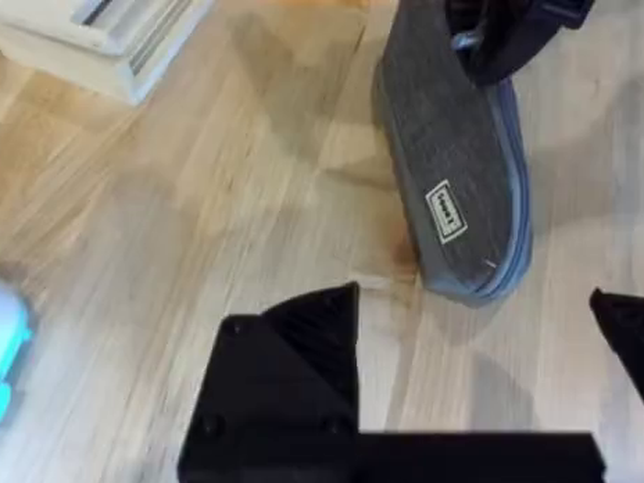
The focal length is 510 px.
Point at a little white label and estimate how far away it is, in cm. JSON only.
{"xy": [440, 196], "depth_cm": 32.0}
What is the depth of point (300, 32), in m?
0.418
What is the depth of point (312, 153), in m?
0.380
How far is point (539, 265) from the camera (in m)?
0.366
